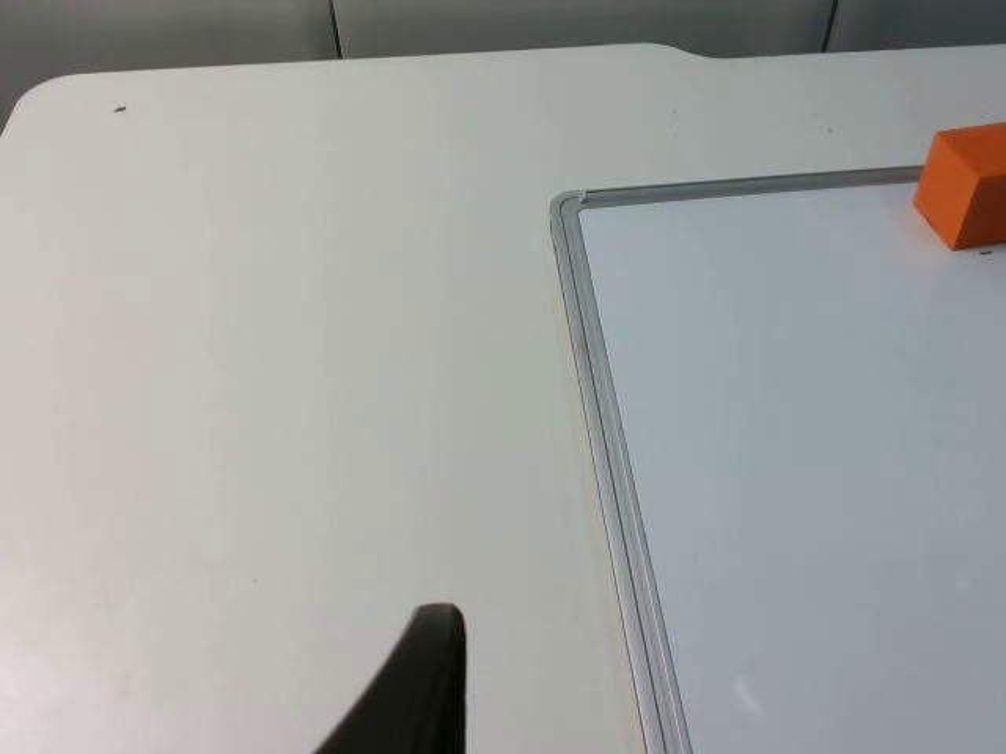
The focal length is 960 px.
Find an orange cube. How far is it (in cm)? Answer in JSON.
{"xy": [965, 184], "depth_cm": 53.8}
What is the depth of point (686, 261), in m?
0.565
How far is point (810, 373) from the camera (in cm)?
50.4
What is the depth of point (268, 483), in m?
0.472
